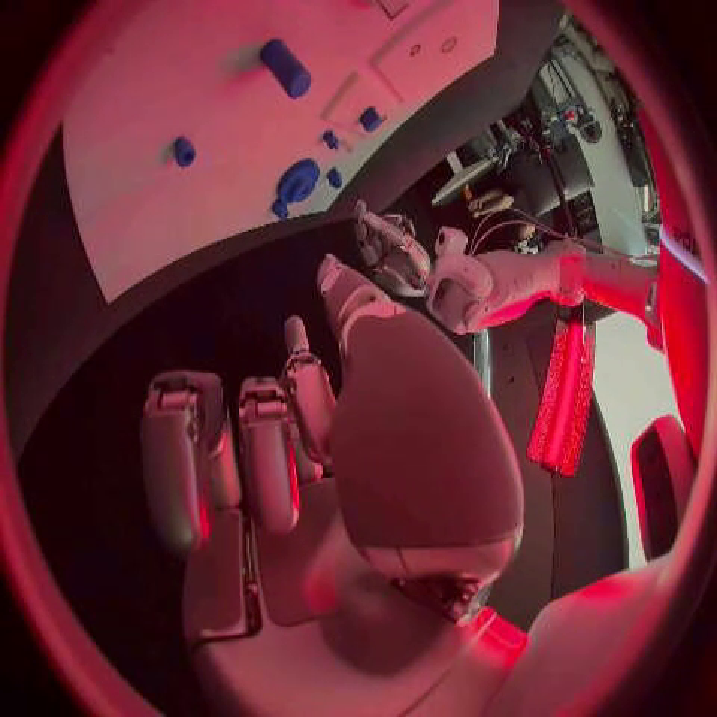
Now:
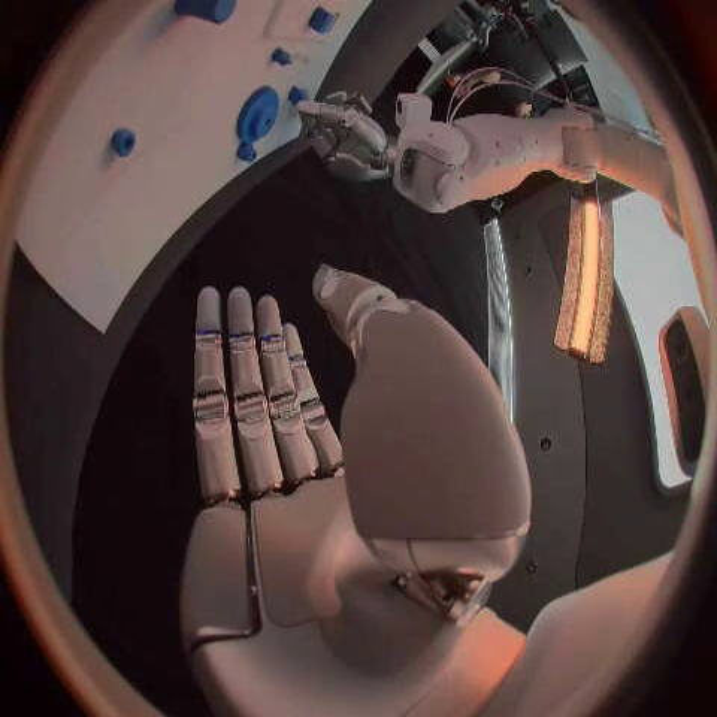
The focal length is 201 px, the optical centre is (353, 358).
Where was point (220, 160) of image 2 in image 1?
[256, 206]
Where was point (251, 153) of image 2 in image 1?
[284, 211]
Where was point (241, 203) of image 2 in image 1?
[263, 249]
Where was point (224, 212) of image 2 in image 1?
[247, 250]
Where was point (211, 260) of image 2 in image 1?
[224, 288]
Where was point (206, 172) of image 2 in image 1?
[245, 210]
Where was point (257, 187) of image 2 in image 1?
[281, 240]
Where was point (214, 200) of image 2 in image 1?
[242, 236]
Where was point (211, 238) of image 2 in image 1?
[230, 267]
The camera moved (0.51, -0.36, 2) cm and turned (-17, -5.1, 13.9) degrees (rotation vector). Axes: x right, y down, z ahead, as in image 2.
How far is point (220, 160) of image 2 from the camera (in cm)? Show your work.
Match in image 1: (256, 206)
Lens distortion: too large to triangulate
Estimated depth ≈ 16.0 cm
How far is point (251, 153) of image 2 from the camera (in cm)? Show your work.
Match in image 1: (284, 211)
Lens distortion: too large to triangulate
Estimated depth ≈ 18.2 cm
